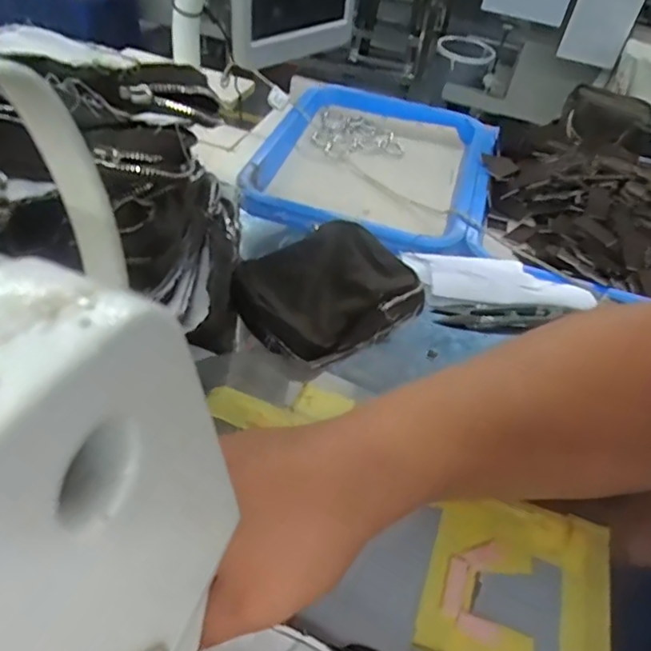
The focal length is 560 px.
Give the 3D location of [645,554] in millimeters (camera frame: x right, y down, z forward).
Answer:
(213, 152, 375)

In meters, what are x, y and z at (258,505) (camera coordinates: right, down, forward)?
(-0.027, 0.074, 0.230)

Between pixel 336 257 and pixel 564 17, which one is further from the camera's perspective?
pixel 564 17

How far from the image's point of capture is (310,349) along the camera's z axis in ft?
1.31

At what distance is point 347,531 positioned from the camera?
0.23 metres

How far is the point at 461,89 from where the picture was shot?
250.9cm

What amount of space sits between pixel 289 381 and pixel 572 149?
0.47 meters

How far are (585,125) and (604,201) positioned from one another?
9.66 inches

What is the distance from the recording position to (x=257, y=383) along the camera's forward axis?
15.63 inches

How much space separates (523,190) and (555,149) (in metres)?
0.11

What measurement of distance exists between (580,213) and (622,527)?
12.33 inches

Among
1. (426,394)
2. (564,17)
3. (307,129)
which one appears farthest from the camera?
(564,17)

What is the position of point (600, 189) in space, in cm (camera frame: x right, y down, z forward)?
(28.2, -14.0, 58.1)

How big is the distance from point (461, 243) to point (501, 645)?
33.2cm

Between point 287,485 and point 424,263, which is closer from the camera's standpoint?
point 287,485

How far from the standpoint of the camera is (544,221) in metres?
0.58

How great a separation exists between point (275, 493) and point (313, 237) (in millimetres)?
282

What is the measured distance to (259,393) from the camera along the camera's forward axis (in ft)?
1.29

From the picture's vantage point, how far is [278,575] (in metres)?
0.23

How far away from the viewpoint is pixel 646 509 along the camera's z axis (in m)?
0.37

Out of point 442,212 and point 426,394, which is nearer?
point 426,394

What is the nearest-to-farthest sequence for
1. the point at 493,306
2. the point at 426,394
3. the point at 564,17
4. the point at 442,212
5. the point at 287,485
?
the point at 287,485
the point at 426,394
the point at 493,306
the point at 442,212
the point at 564,17

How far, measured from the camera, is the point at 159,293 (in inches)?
13.56
